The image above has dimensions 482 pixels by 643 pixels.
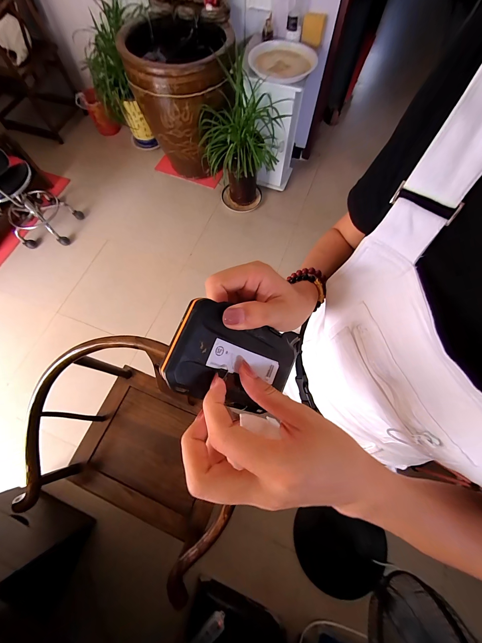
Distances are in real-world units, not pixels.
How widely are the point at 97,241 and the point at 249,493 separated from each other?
2165mm

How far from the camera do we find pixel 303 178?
188.7 cm

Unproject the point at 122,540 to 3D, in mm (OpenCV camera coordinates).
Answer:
(-546, 1010, 1142)

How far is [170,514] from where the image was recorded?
33.53 inches

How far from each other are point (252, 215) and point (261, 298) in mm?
1788

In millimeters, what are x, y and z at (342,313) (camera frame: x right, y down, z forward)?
(106, -9, 258)

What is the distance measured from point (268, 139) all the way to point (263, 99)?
185 mm

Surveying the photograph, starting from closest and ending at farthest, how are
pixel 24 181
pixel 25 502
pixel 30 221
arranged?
pixel 25 502, pixel 24 181, pixel 30 221

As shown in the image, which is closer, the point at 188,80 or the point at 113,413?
the point at 113,413

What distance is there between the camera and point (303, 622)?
1027 mm

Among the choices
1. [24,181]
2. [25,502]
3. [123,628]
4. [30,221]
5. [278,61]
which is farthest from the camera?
[30,221]

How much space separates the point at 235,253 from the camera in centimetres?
184.4

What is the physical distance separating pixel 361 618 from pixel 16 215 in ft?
9.933

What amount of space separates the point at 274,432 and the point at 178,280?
1.602 m

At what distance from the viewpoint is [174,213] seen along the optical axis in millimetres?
1933

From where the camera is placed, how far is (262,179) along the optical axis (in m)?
1.807

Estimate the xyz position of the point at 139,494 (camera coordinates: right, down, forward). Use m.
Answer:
(-0.358, 0.611, 0.876)

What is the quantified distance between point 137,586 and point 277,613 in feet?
1.969

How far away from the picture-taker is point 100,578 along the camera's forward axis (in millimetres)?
1019

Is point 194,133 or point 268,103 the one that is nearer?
point 268,103

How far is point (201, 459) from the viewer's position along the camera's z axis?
0.520 ft

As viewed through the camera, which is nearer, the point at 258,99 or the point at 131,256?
the point at 258,99

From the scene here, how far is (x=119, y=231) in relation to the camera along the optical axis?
6.180ft
